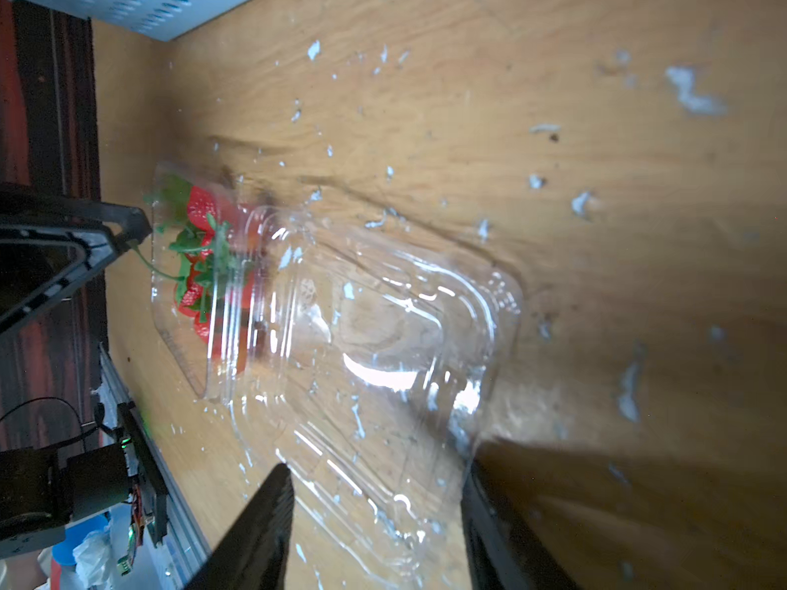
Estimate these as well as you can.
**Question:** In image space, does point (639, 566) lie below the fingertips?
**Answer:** yes

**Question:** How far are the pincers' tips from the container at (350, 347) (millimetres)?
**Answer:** ~45 millimetres

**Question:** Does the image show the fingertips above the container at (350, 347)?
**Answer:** no

